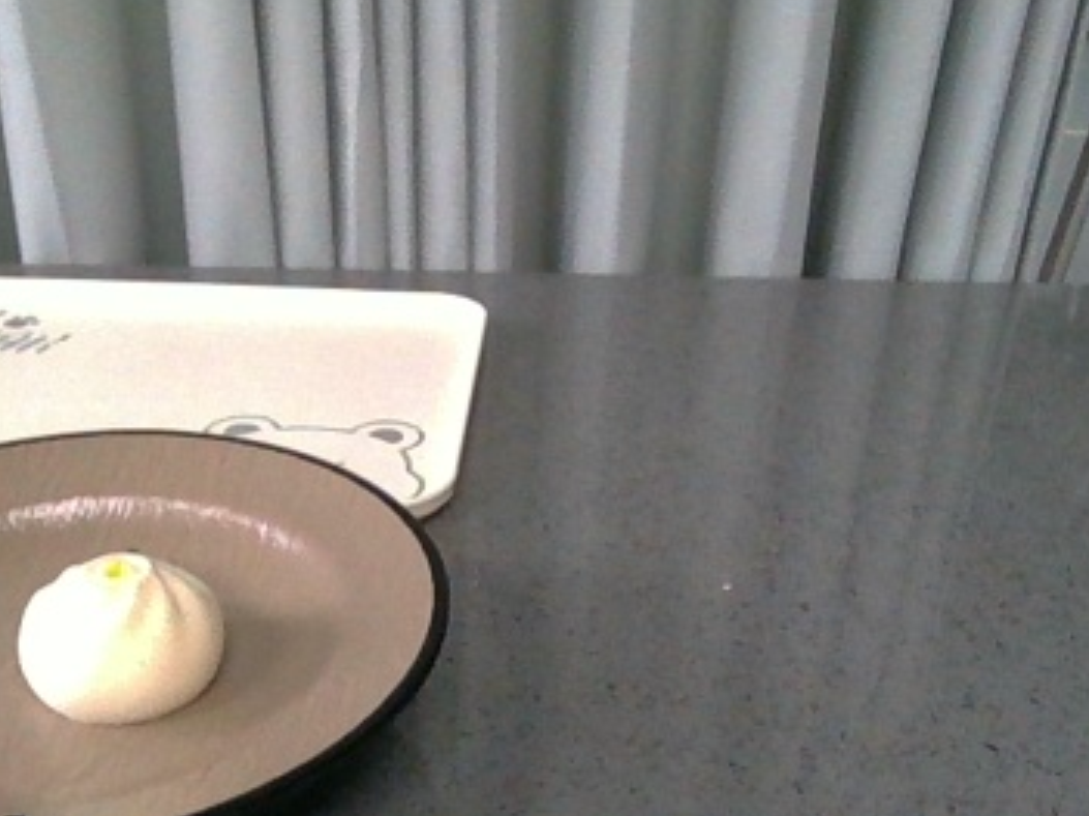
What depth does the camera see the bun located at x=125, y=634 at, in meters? Depth: 0.334 m.
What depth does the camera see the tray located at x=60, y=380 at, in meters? Depth: 0.624 m.
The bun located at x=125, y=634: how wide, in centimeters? Something like 5.8 cm.
